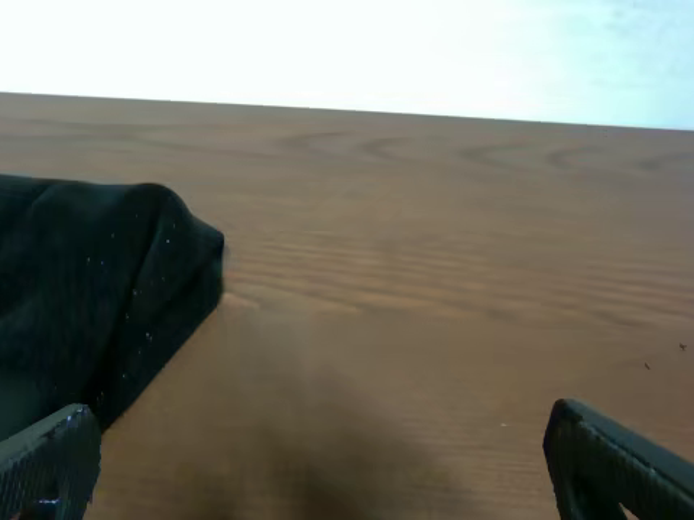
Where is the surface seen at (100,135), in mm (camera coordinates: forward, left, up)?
(497, 272, 138)

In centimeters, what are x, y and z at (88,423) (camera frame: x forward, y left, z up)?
(8.8, 5.1, -3.2)

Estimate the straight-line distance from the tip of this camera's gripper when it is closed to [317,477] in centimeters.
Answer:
16.2

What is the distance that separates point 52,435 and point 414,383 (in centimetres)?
23.6

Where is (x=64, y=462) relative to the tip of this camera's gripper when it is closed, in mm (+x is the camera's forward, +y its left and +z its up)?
(-16, 42, -2)

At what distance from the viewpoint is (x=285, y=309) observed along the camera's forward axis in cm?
32.4

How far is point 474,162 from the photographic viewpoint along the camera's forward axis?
0.52 m

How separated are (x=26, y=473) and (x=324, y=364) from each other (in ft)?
0.75

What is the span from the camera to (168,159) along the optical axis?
468 mm

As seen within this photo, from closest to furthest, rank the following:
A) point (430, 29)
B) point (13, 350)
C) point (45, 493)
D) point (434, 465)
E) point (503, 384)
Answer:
point (45, 493), point (13, 350), point (434, 465), point (503, 384), point (430, 29)

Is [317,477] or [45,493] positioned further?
[317,477]

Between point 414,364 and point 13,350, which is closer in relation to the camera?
point 13,350

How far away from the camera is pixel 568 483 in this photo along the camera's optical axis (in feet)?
0.30

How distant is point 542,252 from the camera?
40.4cm

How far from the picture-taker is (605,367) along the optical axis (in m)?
0.31

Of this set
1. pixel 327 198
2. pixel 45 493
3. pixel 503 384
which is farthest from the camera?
pixel 327 198

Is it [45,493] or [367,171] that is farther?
[367,171]

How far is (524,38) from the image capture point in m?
0.56

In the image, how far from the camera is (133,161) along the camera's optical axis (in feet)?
1.51

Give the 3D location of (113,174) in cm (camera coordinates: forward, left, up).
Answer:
(43.9, 22.7, 8.4)

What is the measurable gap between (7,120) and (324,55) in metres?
0.38

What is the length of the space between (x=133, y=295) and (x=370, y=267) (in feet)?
0.59

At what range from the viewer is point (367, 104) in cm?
60.0

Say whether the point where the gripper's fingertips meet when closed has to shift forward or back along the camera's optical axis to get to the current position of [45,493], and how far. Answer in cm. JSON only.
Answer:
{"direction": "back", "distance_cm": 2.0}

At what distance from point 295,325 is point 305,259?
6.9 centimetres

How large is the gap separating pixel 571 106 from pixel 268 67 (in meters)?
0.39

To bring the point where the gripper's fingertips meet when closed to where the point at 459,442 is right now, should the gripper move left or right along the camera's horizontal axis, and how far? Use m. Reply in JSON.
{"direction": "right", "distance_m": 0.069}
